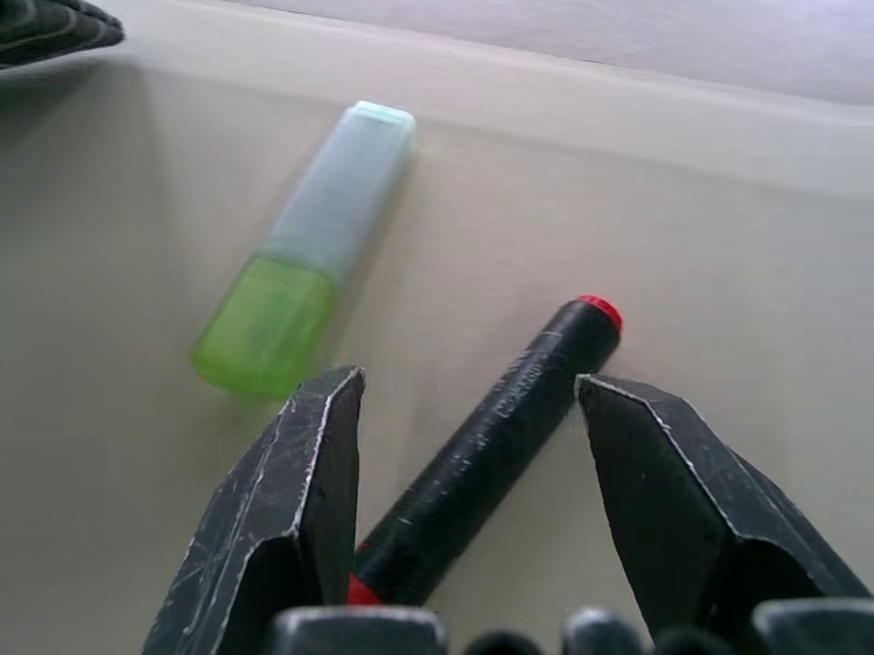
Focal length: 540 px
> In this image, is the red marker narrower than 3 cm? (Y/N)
Y.
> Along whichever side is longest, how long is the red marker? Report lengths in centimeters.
8.6 cm or so.
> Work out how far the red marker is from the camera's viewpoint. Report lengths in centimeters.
Around 12.0 cm.
